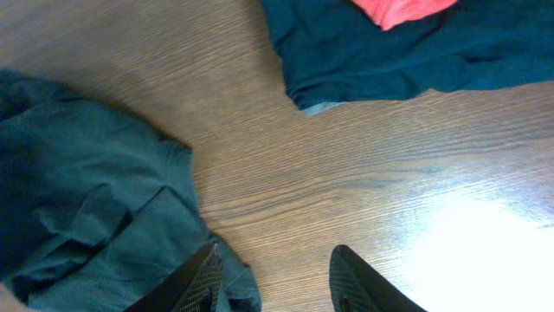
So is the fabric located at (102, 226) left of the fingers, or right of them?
left
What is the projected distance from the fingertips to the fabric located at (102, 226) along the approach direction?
188 millimeters
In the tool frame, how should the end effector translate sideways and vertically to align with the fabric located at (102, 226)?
left by 202 millimeters, down by 139 millimeters
